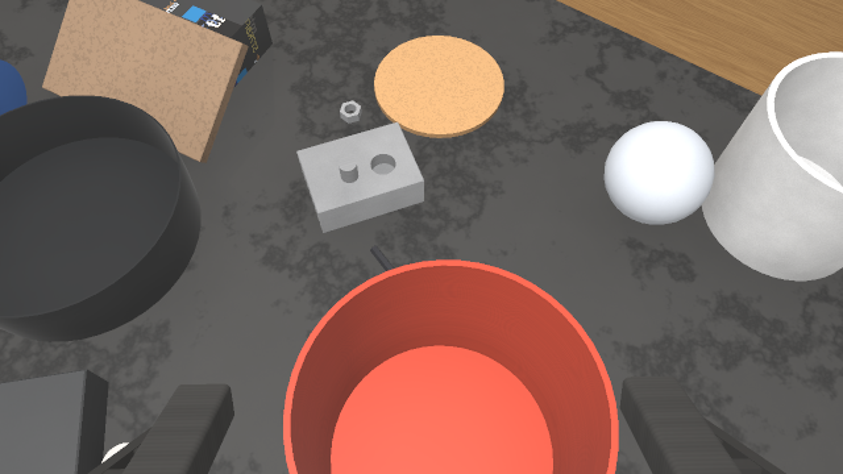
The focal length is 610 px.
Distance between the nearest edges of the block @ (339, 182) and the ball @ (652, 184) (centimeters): 10.8 cm
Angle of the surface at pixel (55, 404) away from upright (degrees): 90°
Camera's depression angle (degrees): 62°
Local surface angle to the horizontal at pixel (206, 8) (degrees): 0°
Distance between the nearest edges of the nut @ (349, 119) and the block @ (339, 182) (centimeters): 2.8 cm
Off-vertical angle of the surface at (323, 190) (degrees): 90°
